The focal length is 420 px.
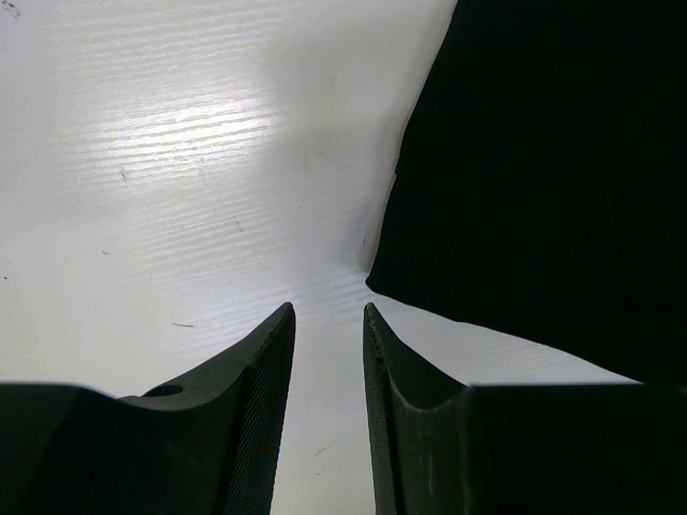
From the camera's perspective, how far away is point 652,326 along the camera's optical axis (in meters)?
0.270

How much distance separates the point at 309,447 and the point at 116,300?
15.5cm

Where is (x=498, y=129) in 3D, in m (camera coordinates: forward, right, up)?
(0.221, 0.082, 0.070)

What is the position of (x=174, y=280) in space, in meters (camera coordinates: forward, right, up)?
(0.234, -0.094, -0.011)

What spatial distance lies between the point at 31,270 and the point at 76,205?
0.046m

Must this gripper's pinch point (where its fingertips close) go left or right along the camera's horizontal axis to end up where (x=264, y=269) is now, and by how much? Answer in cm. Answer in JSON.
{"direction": "left", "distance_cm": 3.8}

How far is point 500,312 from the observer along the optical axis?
0.257 meters

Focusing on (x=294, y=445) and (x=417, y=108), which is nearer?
(x=417, y=108)

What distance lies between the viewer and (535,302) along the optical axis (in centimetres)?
25.6

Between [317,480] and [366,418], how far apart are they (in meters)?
0.061

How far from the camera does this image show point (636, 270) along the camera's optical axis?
0.253 metres

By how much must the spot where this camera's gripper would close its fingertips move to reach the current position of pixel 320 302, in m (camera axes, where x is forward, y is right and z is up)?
(0.099, -0.008, -0.007)

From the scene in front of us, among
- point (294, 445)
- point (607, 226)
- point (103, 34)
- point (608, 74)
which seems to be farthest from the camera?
point (294, 445)

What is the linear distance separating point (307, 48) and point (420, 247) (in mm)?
118

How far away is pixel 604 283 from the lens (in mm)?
257

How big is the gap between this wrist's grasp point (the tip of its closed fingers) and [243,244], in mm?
99

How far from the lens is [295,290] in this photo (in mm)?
244

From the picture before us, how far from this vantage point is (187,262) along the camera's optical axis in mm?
232

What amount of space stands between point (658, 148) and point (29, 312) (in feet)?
1.178

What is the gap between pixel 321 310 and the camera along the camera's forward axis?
25.0 centimetres

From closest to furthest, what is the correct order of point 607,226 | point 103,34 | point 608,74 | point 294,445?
point 103,34 → point 608,74 → point 607,226 → point 294,445

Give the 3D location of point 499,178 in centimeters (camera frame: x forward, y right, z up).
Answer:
(22.8, 8.5, 4.5)

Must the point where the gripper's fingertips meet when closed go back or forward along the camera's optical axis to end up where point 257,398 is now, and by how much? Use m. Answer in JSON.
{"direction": "back", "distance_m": 0.063}

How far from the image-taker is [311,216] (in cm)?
23.0

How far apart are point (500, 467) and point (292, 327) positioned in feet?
0.377

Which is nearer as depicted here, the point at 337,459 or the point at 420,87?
the point at 420,87
